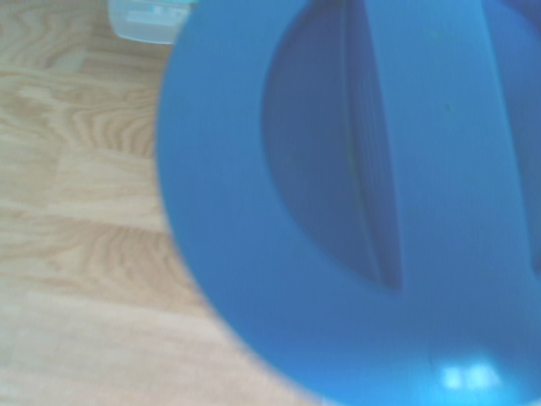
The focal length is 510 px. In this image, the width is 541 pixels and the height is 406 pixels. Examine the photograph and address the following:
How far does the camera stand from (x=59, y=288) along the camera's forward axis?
34.7cm

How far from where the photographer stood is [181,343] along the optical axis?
1.131 feet

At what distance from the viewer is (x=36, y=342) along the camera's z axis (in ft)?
1.12

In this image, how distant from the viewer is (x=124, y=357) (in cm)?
34.2

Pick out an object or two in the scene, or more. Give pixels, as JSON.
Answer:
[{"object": "blue lid", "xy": [355, 211]}]

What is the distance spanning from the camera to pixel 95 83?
1.213 feet

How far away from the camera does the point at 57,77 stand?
0.37 meters

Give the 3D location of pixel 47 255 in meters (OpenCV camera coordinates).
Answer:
(-0.152, 0.039, 0.350)

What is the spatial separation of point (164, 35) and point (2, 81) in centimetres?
11.9

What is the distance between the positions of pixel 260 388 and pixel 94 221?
160mm

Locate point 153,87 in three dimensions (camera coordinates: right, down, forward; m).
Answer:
(-0.085, -0.080, 0.370)

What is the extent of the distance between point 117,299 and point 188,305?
4.8cm

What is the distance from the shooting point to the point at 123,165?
1.186 feet

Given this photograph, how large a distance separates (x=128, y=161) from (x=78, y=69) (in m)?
0.08

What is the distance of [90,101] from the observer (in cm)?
36.8
